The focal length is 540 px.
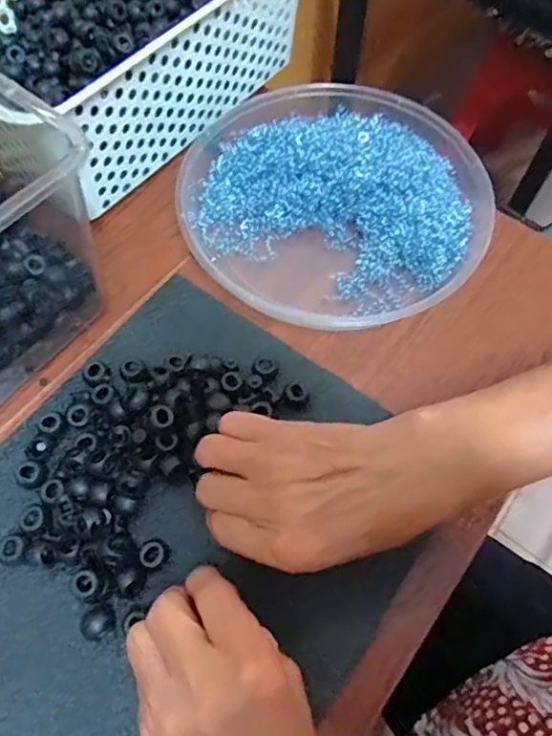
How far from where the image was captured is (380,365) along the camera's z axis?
0.39m

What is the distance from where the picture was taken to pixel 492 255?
427 mm

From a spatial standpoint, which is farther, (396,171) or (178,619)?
(396,171)

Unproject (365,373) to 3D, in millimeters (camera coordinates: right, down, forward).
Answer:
(64, 4, 387)

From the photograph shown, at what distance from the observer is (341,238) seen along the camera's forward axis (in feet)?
1.40

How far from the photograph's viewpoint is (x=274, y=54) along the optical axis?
19.38 inches

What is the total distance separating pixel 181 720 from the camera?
0.719 ft

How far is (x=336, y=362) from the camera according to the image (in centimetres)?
38.5

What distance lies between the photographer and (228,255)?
42.2 cm

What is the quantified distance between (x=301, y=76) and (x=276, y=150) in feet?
1.99

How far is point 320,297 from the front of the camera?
1.339 ft

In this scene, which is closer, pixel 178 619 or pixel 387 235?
pixel 178 619

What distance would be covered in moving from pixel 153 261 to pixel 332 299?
14.6 centimetres

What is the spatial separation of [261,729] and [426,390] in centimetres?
24.1

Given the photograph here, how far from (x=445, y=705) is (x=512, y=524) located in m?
0.52

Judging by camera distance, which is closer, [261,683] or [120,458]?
[261,683]

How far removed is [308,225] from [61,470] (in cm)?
25.7

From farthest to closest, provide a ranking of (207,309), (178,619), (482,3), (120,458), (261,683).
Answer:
(482,3) → (207,309) → (120,458) → (178,619) → (261,683)

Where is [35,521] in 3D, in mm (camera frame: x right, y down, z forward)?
(-140, 90, 317)

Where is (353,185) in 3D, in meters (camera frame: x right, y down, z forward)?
(0.060, -0.140, 0.417)

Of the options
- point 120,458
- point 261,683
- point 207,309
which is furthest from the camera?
point 207,309

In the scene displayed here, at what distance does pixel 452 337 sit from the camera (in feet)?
1.32

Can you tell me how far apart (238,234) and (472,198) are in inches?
7.31
